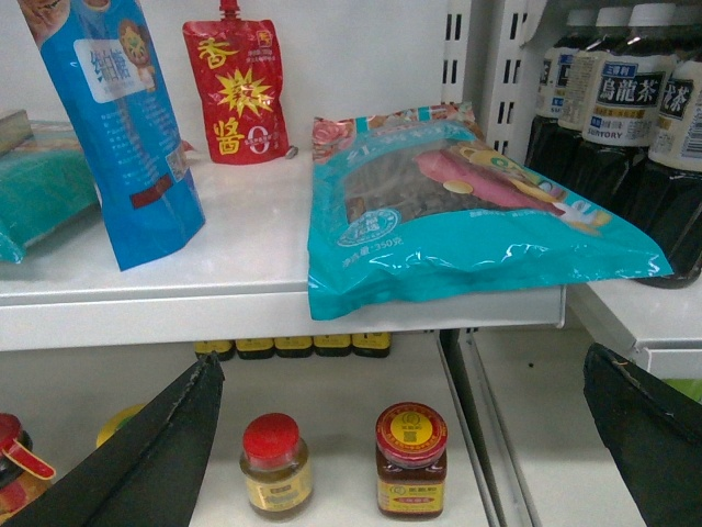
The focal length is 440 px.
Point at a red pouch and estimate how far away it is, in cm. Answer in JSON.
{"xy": [235, 52], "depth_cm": 47.6}
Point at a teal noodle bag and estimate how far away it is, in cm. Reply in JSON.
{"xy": [425, 214], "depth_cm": 28.0}
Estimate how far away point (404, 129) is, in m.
0.47
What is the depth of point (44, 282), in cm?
29.2
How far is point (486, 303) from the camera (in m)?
0.27
